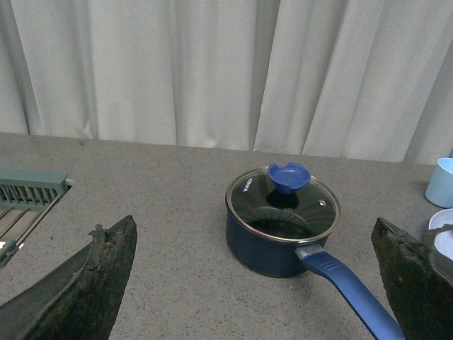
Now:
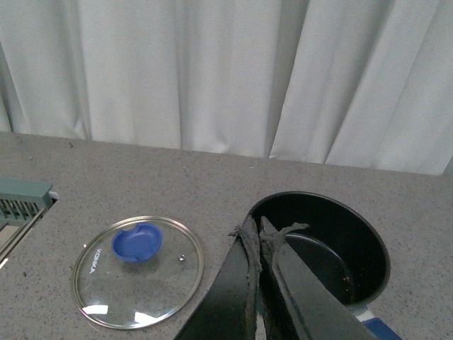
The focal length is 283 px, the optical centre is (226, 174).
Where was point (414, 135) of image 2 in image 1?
[374, 127]
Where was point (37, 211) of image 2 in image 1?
[54, 197]
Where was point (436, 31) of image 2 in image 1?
[381, 41]
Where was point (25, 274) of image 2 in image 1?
[51, 238]
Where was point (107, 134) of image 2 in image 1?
[112, 134]
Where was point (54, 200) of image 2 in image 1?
[69, 186]
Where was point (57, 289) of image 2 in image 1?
[78, 248]
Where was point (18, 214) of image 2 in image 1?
[38, 201]
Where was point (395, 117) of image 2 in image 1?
[357, 112]
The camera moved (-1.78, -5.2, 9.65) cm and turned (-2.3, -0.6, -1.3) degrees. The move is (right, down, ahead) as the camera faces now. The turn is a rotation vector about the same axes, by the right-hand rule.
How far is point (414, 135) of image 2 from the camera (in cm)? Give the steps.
Same point in image 1: (374, 127)
Lens distortion: small
Without the rotation = (374, 127) rotated by (2.3, 0.6, 1.3) degrees = (380, 118)
Parallax in x = 380 − 414 = -34 px
Pixels from centre = 380 − 226 = 154 px
Depth = (focal length × move right − pixels from centre × move ahead) / parallax = (283 × (-1.78) − 154 × 9.65) / (-34) = (-503.74 − 1486.1) / (-34) = -1989.84 / (-34) = 58.5 cm
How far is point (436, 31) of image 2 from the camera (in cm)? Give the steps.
Same point in image 1: (381, 41)
Lens distortion: small
Without the rotation = (381, 41) rotated by (2.3, 0.6, 1.3) degrees = (391, 30)
Parallax in x = 391 − 436 = -45 px
Pixels from centre = 391 − 226 = 165 px
Depth = (focal length × move right − pixels from centre × move ahead) / parallax = (283 × (-1.78) − 165 × 9.65) / (-45) = (-503.74 − 1592.25) / (-45) = -2095.99 / (-45) = 46.6 cm
